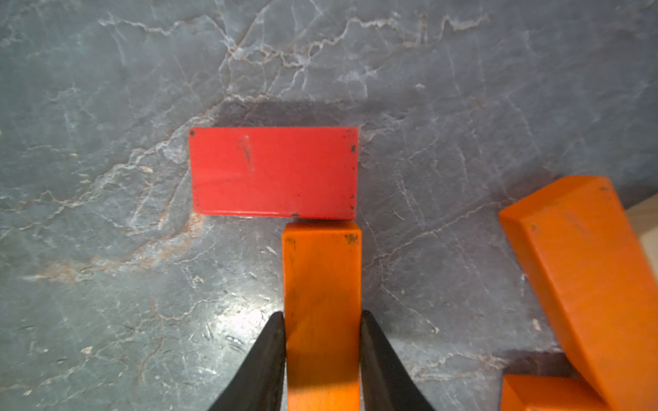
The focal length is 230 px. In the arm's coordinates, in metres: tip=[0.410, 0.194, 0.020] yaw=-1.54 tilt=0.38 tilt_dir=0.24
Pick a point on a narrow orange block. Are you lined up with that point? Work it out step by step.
Narrow orange block: at (321, 270)
Where the gripper would land: (324, 330)
Offset right in the image ~ 0.000 m
Offset up in the image ~ 0.028 m
Image right, in the arm's axes = (cos(yaw), sin(yaw)) = (cos(-1.54), sin(-1.54)) = (0.031, -1.000)
Image up, in the arm's axes = (-sin(yaw), cos(yaw)) = (1.000, 0.031)
Move = offset right * image right + offset up * image up = 0.000 * (0.031, -1.000) + 0.028 * (1.000, 0.031) = (0.028, 0.001) m
Target = tip + move = (0.410, 0.194) + (0.028, 0.001) = (0.438, 0.195) m
Distance to move = sqrt(0.028**2 + 0.001**2) = 0.028 m
Lined up (within 0.02 m)? 0.028 >= 0.02, so no
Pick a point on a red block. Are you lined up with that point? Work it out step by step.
Red block: at (273, 172)
Where the gripper would land: (324, 330)
Offset right in the image ~ -0.018 m
Offset up in the image ~ 0.061 m
Image right, in the arm's axes = (cos(yaw), sin(yaw)) = (cos(-1.54), sin(-1.54)) = (0.031, -1.000)
Image up, in the arm's axes = (-sin(yaw), cos(yaw)) = (1.000, 0.031)
Move = offset right * image right + offset up * image up = -0.018 * (0.031, -1.000) + 0.061 * (1.000, 0.031) = (0.060, 0.020) m
Target = tip + move = (0.410, 0.194) + (0.060, 0.020) = (0.470, 0.214) m
Distance to move = sqrt(0.060**2 + 0.020**2) = 0.063 m
Lined up (within 0.02 m)? 0.063 >= 0.02, so no
